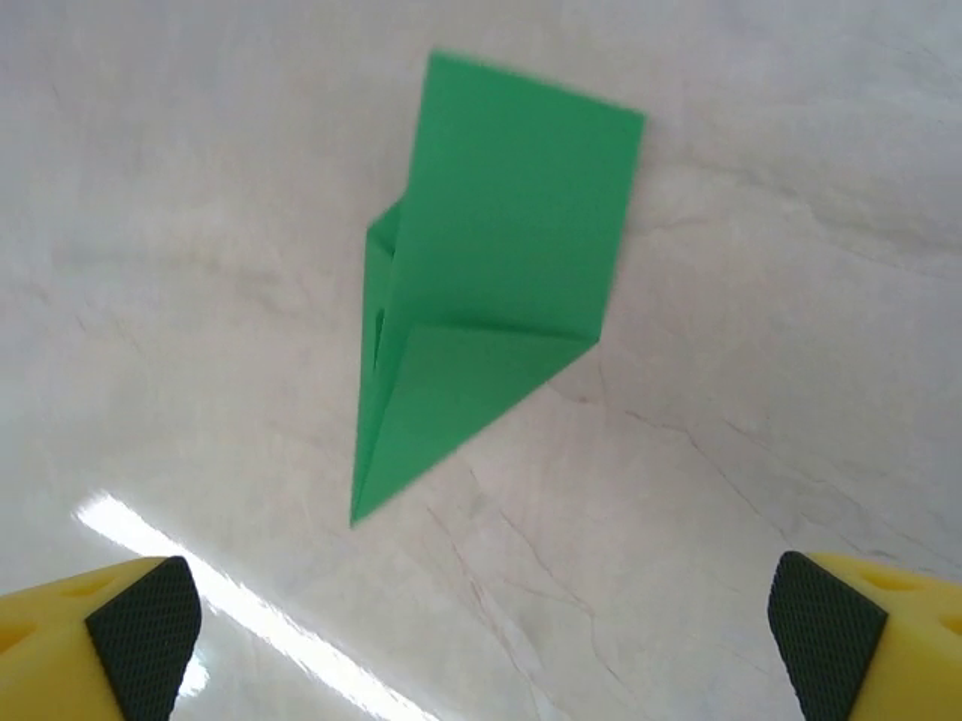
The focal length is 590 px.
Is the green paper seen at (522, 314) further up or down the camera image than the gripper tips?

In the camera image, the green paper seen at (522, 314) appears further up.

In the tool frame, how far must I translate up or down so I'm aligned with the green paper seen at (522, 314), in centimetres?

The TCP, moving up or down in the end effector's frame to center on the green paper seen at (522, 314), needs to go 2.2 centimetres down.

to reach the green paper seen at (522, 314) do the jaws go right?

yes

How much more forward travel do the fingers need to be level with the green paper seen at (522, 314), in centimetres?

Along the gripper's pointing direction, the green paper seen at (522, 314) lies ahead of the fingertips by 17.1 centimetres.

